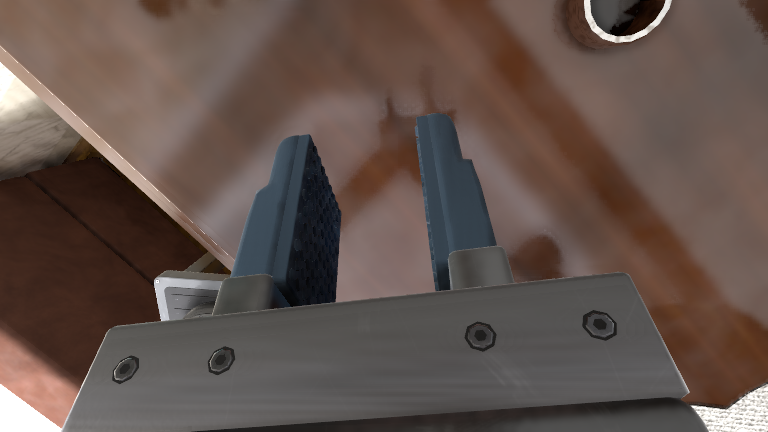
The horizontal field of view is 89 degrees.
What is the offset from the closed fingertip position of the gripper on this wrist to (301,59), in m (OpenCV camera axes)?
(-0.051, -0.088, 0.127)

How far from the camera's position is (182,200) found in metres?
0.300

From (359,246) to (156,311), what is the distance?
1172mm

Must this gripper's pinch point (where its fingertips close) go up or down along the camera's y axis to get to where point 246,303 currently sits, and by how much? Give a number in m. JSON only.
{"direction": "down", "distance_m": 0.033}

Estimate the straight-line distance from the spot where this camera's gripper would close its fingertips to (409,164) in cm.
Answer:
14.5

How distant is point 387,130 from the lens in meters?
0.267

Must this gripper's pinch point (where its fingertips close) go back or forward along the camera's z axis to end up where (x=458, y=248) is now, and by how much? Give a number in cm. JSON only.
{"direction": "back", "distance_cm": 5.0}

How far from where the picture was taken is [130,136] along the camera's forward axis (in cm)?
28.7

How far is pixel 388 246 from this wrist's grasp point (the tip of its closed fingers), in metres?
0.169

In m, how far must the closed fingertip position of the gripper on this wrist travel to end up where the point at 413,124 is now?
0.143

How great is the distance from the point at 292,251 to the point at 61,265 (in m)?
1.326

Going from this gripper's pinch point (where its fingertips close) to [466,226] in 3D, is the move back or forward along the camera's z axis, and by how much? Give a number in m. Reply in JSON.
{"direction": "back", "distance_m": 0.047}

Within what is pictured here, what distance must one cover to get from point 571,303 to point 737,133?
0.273 meters

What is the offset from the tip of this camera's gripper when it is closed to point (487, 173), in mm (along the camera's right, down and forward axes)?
(74, -14, 139)

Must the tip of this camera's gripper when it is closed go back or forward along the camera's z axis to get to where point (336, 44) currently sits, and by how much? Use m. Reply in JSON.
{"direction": "forward", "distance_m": 0.122}

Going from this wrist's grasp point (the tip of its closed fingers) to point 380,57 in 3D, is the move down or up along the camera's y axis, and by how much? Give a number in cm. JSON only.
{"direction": "up", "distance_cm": 8.7}

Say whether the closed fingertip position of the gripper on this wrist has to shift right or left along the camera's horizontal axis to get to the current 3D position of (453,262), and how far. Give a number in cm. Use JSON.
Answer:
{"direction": "right", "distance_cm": 1.7}

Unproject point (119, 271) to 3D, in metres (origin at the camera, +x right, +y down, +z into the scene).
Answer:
(-0.812, 0.170, 1.204)

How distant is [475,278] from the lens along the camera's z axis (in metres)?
0.074

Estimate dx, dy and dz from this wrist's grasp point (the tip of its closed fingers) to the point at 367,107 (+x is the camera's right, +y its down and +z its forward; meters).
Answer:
(-0.008, -0.058, 0.133)
